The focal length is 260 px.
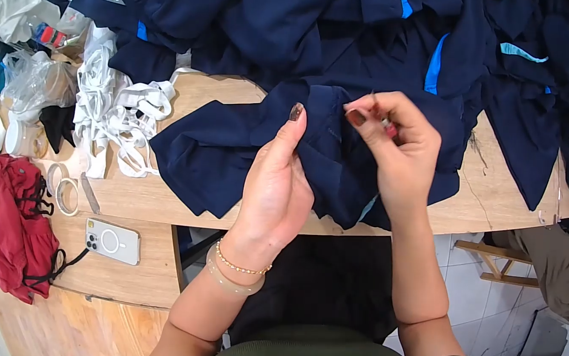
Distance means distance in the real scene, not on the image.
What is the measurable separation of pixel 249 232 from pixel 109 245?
445 millimetres

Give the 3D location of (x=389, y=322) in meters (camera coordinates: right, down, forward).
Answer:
(0.188, 0.256, 0.387)

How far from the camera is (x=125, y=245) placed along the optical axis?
1.544 feet

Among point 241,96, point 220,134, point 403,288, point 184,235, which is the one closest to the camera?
point 403,288

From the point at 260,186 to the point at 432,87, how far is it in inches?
11.50

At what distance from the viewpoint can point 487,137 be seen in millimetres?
419

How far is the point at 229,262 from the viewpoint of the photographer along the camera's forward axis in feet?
0.799

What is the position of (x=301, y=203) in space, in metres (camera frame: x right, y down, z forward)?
(0.017, 0.024, 0.250)

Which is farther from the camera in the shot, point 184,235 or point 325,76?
point 184,235

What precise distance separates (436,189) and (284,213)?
0.263 metres

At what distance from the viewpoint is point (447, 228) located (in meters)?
0.418

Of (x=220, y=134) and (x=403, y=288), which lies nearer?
(x=403, y=288)

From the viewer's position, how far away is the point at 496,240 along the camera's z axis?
0.870 m

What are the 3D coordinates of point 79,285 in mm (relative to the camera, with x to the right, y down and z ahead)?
(-533, 281, 482)

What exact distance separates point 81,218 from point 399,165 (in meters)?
0.660

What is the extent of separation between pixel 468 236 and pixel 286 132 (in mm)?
1505

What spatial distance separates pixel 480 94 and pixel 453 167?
0.194 m

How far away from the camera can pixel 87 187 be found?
0.447 meters

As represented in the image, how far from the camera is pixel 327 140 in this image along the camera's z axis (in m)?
0.232

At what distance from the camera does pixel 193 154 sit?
0.420 m

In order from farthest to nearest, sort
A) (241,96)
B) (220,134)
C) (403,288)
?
(241,96), (220,134), (403,288)

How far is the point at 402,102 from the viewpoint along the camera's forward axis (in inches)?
7.43

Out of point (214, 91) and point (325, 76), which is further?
point (214, 91)
